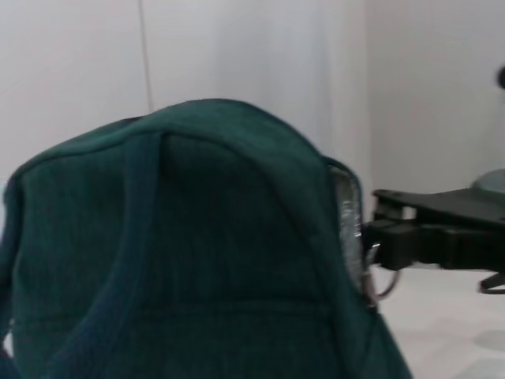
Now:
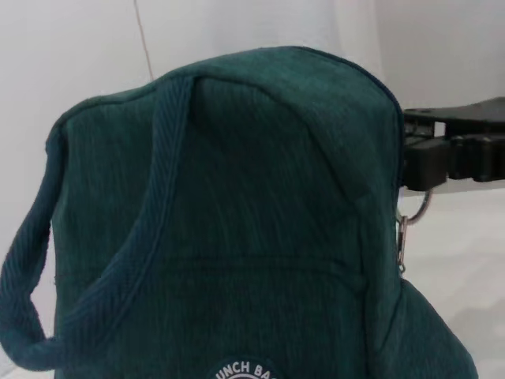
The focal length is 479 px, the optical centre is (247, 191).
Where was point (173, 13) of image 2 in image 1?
[179, 64]
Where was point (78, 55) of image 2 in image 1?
[84, 92]
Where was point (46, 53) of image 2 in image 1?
[54, 86]
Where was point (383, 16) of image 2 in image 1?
[373, 92]
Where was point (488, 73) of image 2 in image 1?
[465, 157]
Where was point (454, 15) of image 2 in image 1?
[439, 99]
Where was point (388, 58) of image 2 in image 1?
[374, 131]
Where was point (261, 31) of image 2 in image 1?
[258, 91]
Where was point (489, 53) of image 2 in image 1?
[468, 139]
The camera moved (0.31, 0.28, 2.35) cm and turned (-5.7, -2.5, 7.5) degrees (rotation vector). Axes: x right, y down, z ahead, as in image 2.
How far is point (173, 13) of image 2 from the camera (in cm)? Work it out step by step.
Match in image 1: (179, 64)
Lens distortion: small
Corrected for the turn = (179, 64) rotated by (5.7, 2.5, -7.5) degrees = (179, 22)
Disparity in y = 22 - 13 = 9 px, too small to triangulate
Estimated depth: about 64.9 cm
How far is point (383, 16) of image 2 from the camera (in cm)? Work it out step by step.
Match in image 1: (373, 92)
Lens distortion: small
Corrected for the turn = (373, 92) rotated by (5.7, 2.5, -7.5) degrees = (382, 22)
Disparity in y = 22 - 16 = 6 px, too small to triangulate
Estimated depth: about 150.2 cm
